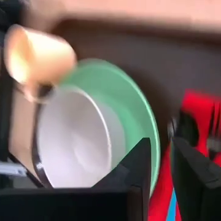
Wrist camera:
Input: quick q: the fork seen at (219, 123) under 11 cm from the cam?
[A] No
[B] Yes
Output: A
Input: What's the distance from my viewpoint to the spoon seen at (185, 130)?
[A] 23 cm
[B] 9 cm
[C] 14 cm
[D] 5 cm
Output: A
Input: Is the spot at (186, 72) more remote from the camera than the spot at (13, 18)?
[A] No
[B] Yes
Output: A
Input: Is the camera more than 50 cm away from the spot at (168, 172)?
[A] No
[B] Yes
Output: A
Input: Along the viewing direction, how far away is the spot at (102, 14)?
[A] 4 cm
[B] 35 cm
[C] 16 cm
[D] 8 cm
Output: B
